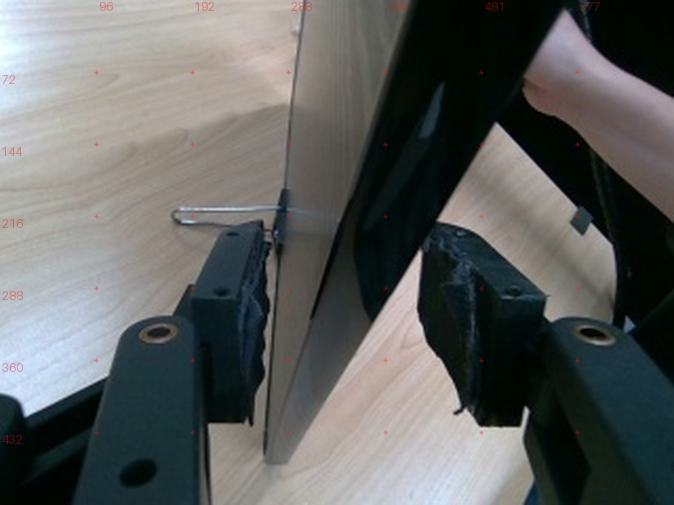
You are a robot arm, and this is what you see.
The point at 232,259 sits 3.5 inches from the camera.
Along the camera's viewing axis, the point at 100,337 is 9.2 inches out.
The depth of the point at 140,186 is 11.4 inches.
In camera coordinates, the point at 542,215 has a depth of 20.2 inches.
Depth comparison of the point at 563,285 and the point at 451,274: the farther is the point at 563,285.
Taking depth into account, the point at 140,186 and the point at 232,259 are 9.1 inches apart.
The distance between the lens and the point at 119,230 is 10.5 inches.
